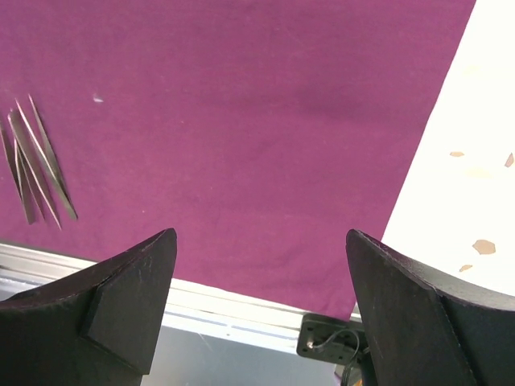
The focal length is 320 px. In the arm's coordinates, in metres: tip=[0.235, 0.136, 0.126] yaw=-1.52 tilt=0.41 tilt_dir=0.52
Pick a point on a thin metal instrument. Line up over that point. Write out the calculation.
Thin metal instrument: at (14, 117)
Going straight down, the gripper lands at: (290, 149)
Offset right in the image ~ -0.248 m
Offset up in the image ~ 0.015 m
Image right, in the arm's axes = (cos(yaw), sin(yaw)) = (cos(-1.52), sin(-1.52)) = (0.051, -0.999)
Image up, in the arm's axes = (-sin(yaw), cos(yaw)) = (0.999, 0.051)
Move = offset right * image right + offset up * image up = -0.248 * (0.051, -0.999) + 0.015 * (0.999, 0.051) = (0.002, 0.249) m
Target = tip + move = (0.235, 0.136) + (0.002, 0.249) = (0.237, 0.385) m
Length of the move = sqrt(0.002**2 + 0.249**2) = 0.249 m
Lined up before the move (within 0.02 m)? 0.249 >= 0.02, so no
